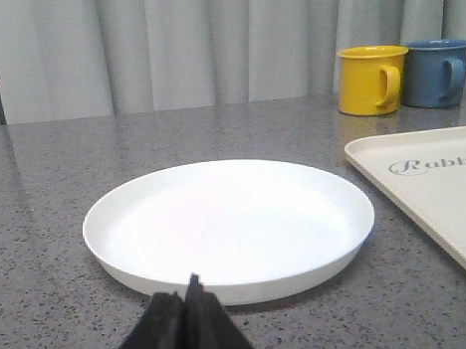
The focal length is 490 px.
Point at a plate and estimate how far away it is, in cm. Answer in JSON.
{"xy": [266, 229], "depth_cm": 33.0}
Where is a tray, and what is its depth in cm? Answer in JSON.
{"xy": [442, 174], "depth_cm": 38.7}
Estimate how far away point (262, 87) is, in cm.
69.8
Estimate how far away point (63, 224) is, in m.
0.373
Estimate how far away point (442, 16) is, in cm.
68.8
